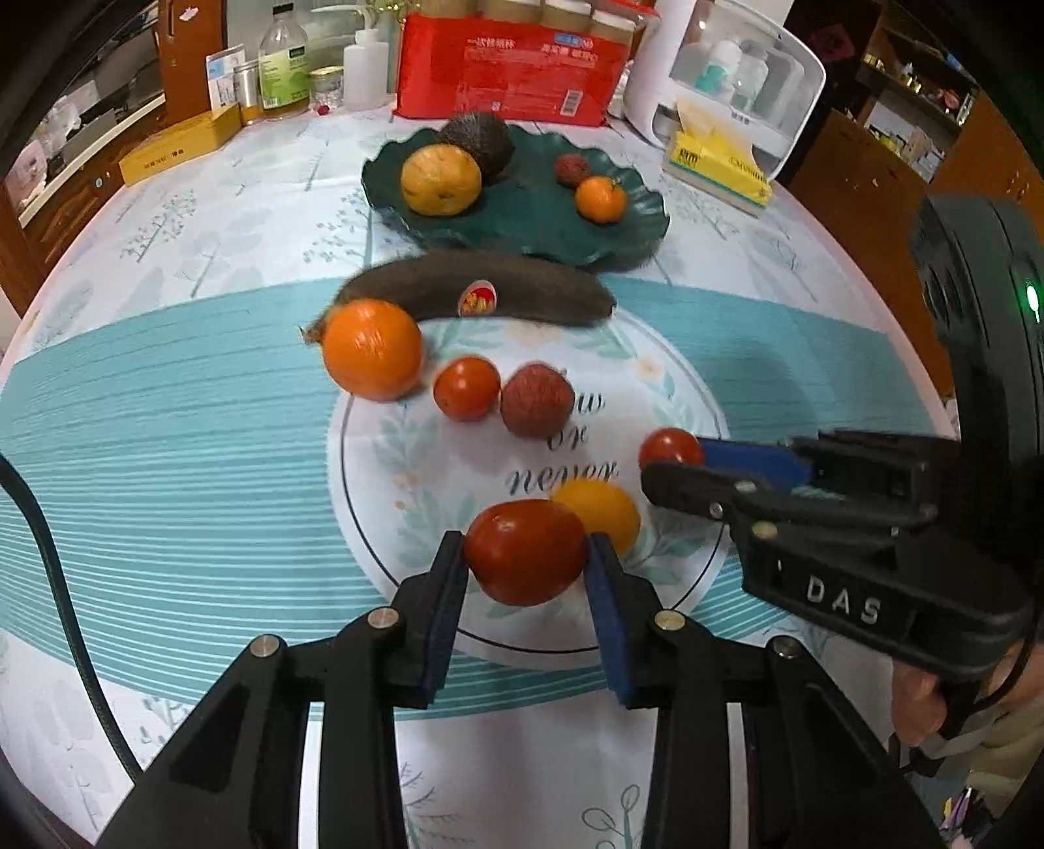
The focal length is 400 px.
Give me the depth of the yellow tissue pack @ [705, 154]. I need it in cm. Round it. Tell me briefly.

The z-distance from the camera to the yellow tissue pack @ [705, 154] is 34 centimetres.

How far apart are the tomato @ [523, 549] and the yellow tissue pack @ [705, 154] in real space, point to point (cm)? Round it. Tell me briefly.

The distance from the tomato @ [523, 549] to the yellow tissue pack @ [705, 154] is 49 centimetres.

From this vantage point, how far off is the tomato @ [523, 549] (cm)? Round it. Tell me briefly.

The camera is separated from the tomato @ [523, 549] by 11 centimetres.

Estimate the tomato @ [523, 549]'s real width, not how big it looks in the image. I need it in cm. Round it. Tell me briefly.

A grasp on the tomato @ [523, 549] requires a jaw opening of about 4 centimetres.

